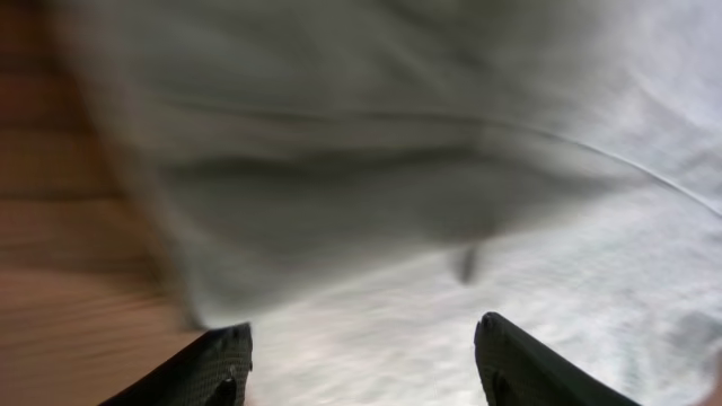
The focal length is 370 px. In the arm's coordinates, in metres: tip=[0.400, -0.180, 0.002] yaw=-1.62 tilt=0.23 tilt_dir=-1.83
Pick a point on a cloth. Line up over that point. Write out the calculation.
Cloth: at (362, 135)
Going straight down, the gripper lands at: (356, 318)
Offset right in the picture ≈ 0.001 m
Offset up in the picture ≈ 0.051 m
Picture right, in the arm's axes = (cos(yaw), sin(yaw)) = (cos(-1.62), sin(-1.62)) = (-0.049, -0.999)
Picture up, in the arm's axes = (-sin(yaw), cos(yaw)) = (0.999, -0.049)
Move = offset right × picture right + offset up × picture up = 0.001 × (-0.049, -0.999) + 0.051 × (0.999, -0.049) = (0.051, -0.003) m
Target = tip + move = (0.400, -0.180) + (0.051, -0.003) = (0.451, -0.183) m
Length of the move = √(0.051² + (-0.003)²) = 0.051 m
Lined up to begin with (within 0.02 m)? 0.051 ≥ 0.02, so no
